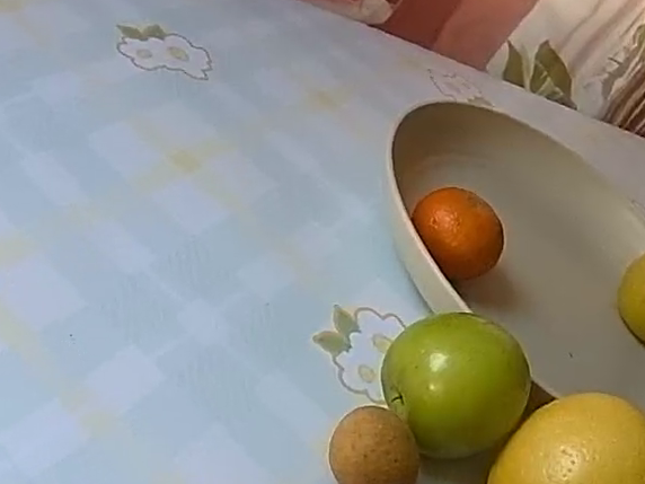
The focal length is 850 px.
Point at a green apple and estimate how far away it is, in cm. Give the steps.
Pixel: (453, 375)
Edge pixels: (416, 322), (500, 440)
Apparent size = √((500 − 416)² + (440 − 322)²) = 145 px
Real size ≈ 4.5 cm
Distance from the camera = focal length × real size / apparent size = 850 × 4.5 / 145 = 26.4 cm
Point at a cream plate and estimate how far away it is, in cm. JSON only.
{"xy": [579, 232], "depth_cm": 41.5}
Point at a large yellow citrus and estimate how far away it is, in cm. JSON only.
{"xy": [584, 472], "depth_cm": 23.4}
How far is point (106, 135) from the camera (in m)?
0.298
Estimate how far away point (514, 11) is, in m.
0.633
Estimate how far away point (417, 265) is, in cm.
30.4
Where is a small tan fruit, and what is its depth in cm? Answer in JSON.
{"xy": [371, 451], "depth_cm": 23.4}
